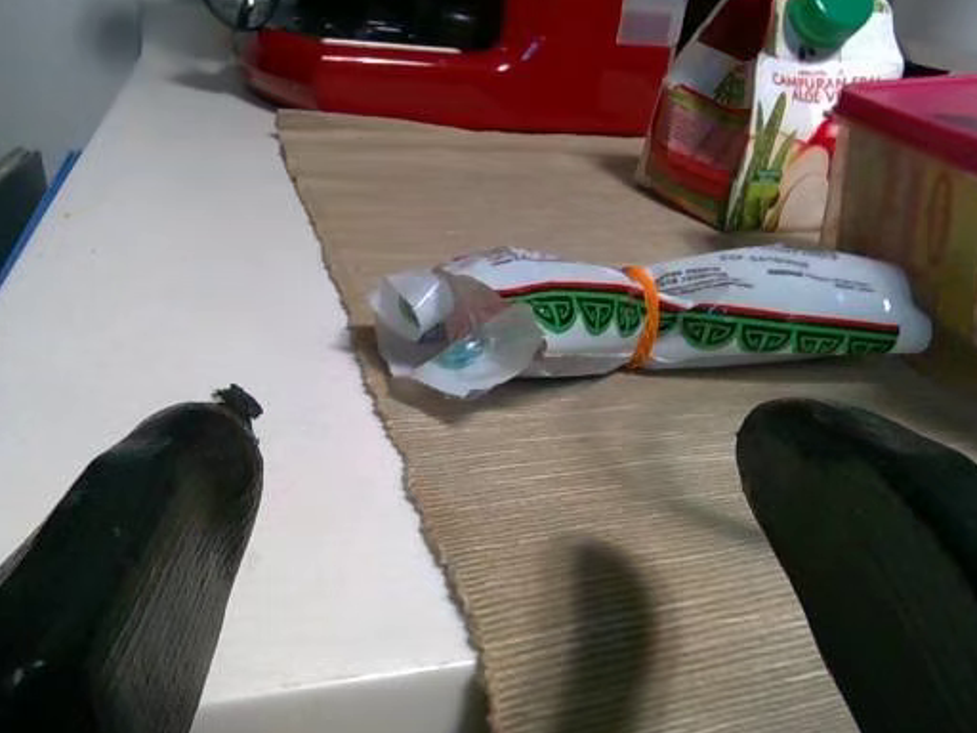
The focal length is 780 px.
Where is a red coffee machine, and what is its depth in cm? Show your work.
Location: (525, 14)
Opposite edges: (216, 14), (680, 14)
Size in the image = 680 - 216 = 464 px
Real size ≈ 26.2 cm
Distance from the camera = focal length * real size / size in the image = 780 * 26.2 / 464 = 44.0 cm
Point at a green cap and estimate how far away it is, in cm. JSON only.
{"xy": [831, 4], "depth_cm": 29.2}
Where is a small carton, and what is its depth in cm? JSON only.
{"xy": [737, 151], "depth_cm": 31.1}
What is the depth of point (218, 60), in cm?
52.5
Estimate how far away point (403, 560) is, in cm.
13.6
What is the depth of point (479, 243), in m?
0.28
